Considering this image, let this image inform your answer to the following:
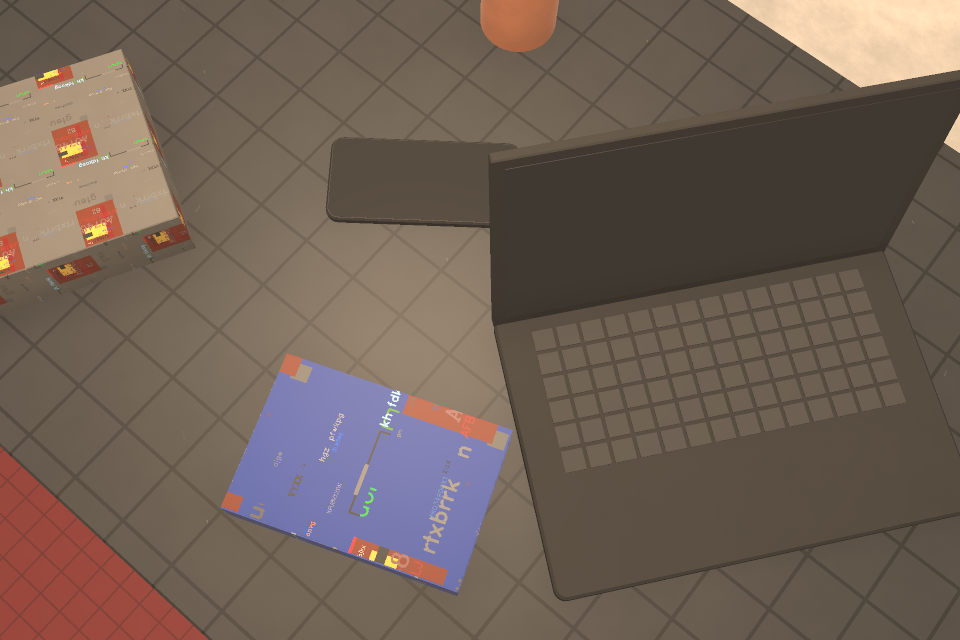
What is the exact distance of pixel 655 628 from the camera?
732mm

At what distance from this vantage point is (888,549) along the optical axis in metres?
0.75

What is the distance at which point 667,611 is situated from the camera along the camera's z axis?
73.6cm

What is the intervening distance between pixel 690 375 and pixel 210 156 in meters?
0.42

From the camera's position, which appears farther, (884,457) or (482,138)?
(482,138)

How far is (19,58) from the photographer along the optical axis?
0.88 metres

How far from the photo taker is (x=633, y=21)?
0.91m

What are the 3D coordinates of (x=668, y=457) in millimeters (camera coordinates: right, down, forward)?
(138, 101, 762)

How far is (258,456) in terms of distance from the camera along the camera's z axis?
0.74m

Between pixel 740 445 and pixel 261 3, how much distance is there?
54.9 cm

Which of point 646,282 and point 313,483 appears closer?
point 313,483

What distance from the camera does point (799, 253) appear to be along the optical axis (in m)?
0.80

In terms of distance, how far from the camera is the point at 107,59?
32.10 inches

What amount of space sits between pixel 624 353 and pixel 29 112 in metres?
0.49

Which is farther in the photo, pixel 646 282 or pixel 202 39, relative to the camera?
pixel 202 39

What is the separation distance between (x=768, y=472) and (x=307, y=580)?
0.34 m

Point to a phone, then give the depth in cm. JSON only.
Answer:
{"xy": [410, 182], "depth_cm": 83.9}

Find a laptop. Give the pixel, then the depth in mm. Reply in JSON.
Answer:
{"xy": [720, 334], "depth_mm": 794}

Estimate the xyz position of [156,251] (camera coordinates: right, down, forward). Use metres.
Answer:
(-0.250, -0.053, 0.804)
